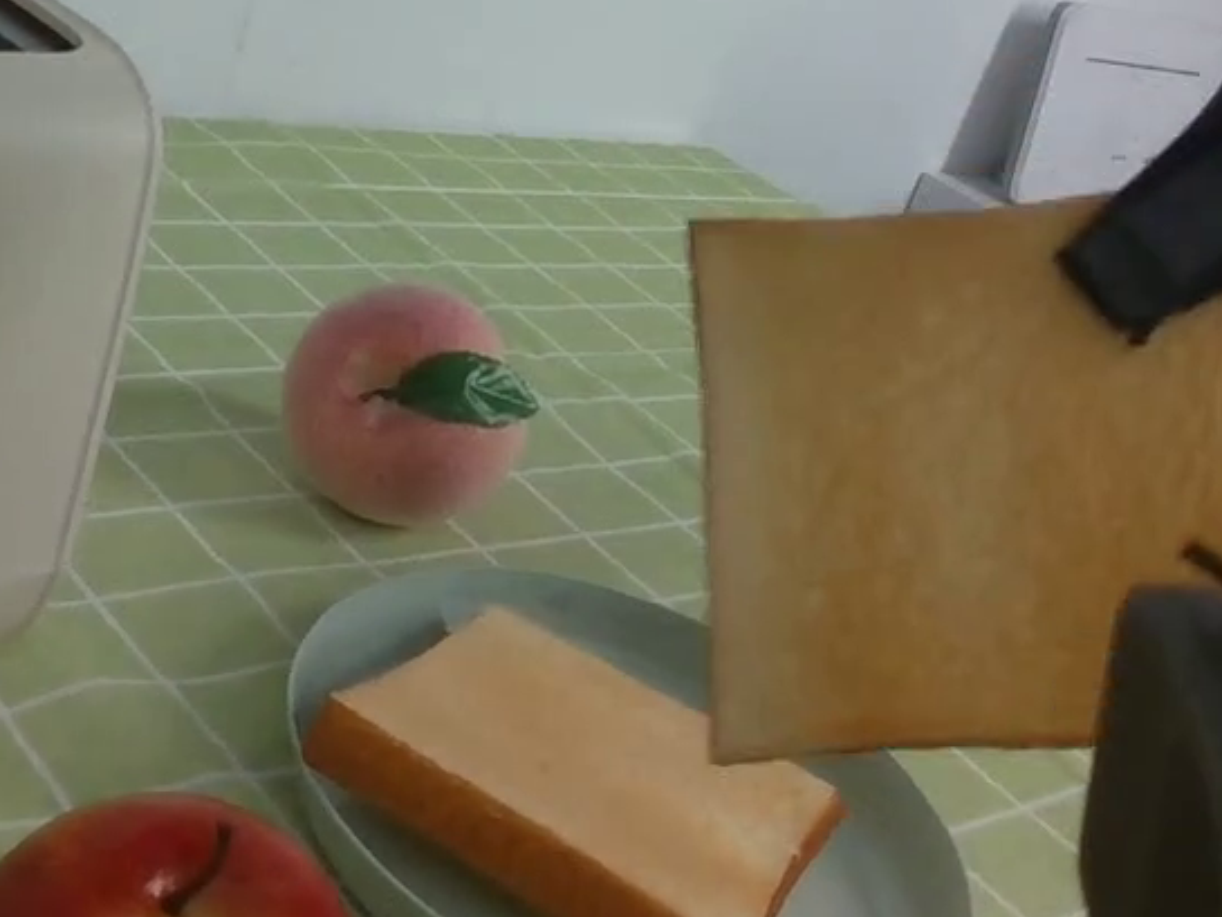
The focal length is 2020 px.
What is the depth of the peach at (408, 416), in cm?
63.7
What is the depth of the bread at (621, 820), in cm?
48.3
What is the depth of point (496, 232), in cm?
94.6
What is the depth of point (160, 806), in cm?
37.9
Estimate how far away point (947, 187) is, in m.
1.421
